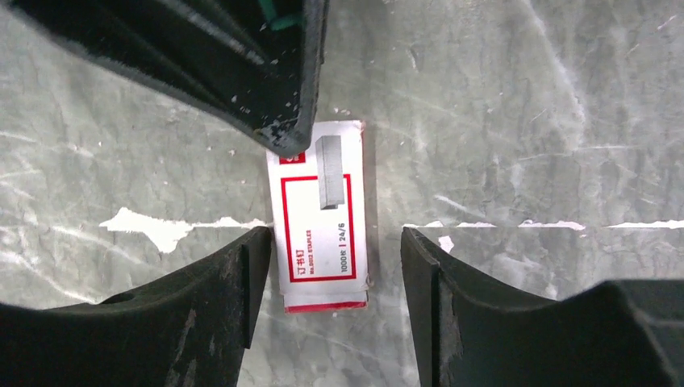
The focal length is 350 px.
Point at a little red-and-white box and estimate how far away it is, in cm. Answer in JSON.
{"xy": [319, 234], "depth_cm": 14.3}
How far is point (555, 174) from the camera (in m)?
0.153
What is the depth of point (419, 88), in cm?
14.5
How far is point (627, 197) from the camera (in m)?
0.156
